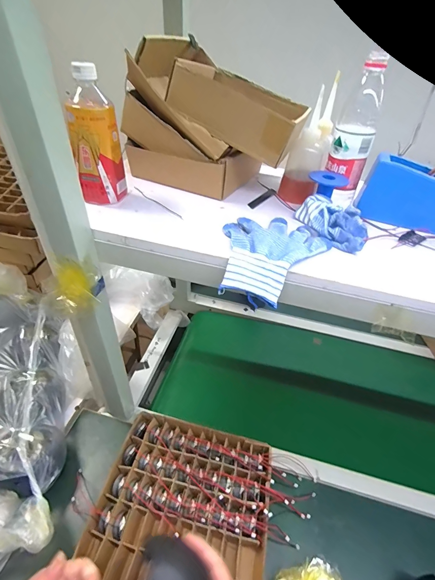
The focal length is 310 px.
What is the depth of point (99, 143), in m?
0.420
